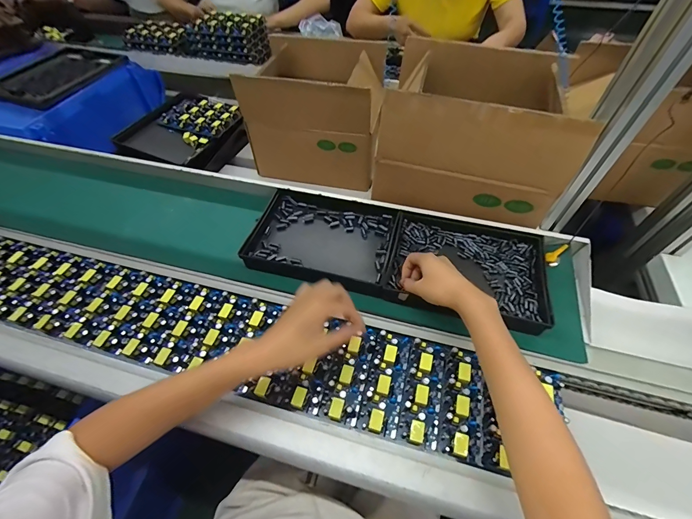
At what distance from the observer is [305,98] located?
708mm

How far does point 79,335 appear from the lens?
449mm

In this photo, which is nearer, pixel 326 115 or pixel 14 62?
pixel 326 115

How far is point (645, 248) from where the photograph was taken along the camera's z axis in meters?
0.747

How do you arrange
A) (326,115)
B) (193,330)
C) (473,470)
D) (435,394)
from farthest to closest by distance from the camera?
(326,115) > (193,330) > (435,394) > (473,470)

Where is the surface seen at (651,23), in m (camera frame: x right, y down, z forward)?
(0.471, -0.364, 0.491)

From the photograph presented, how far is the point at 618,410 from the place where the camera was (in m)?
0.617

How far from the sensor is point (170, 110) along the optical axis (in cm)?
86.9

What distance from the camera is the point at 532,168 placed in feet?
1.518

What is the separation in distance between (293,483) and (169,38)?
1243 mm

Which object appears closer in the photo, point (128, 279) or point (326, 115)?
point (128, 279)

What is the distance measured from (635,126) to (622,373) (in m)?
0.396

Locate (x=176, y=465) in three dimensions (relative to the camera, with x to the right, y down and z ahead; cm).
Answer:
(-40.7, 49.6, 76.7)

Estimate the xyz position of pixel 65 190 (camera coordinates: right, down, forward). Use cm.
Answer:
(-64.2, -15.7, 73.0)

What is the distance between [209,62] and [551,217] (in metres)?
1.028

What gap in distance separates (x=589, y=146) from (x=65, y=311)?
77.8 centimetres

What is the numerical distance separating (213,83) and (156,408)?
1.123 m

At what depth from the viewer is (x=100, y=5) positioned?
1.470 metres

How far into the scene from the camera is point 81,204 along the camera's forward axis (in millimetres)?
752

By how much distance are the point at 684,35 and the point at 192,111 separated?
983 mm

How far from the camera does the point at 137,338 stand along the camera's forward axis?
17.35 inches

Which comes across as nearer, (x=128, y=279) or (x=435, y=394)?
(x=435, y=394)

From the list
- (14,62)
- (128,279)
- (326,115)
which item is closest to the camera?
(128,279)
